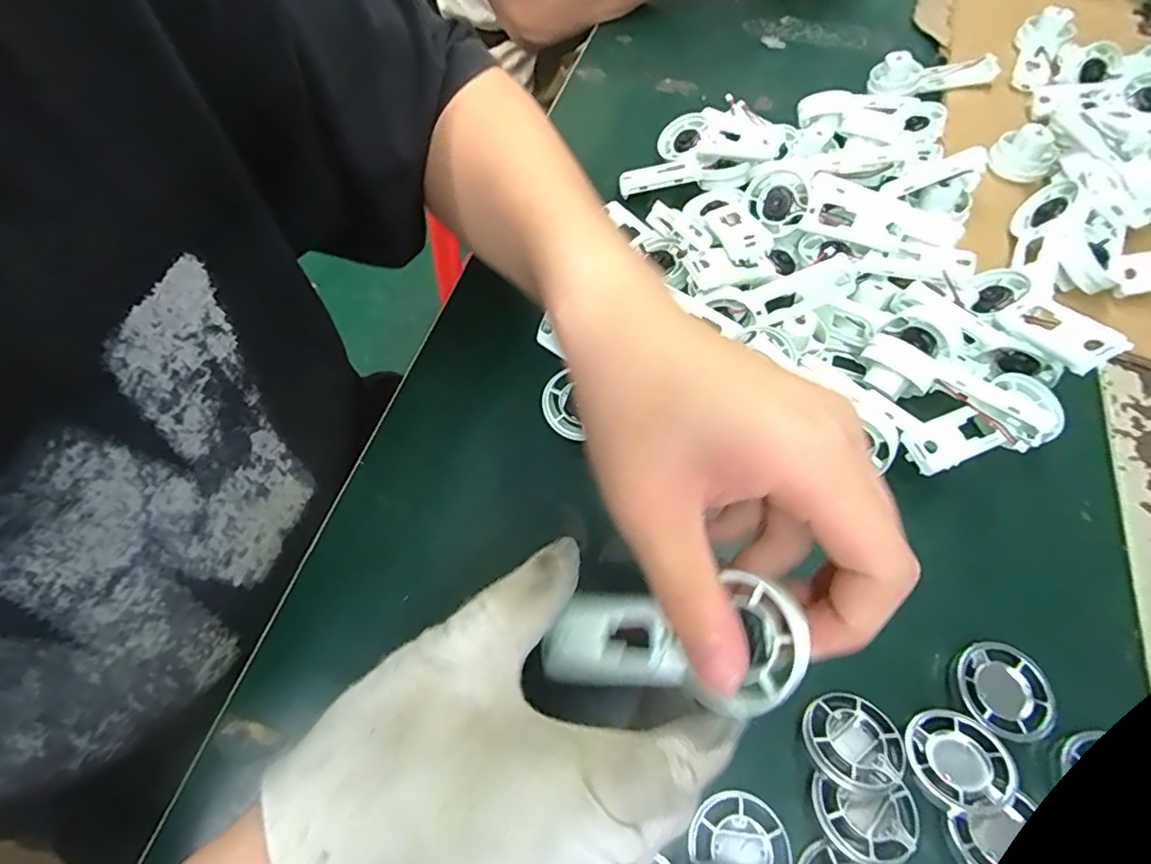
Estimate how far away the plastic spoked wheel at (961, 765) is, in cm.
23.6
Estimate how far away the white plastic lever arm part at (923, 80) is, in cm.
47.5
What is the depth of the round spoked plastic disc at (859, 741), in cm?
24.0
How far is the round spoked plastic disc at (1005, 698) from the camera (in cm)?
25.6
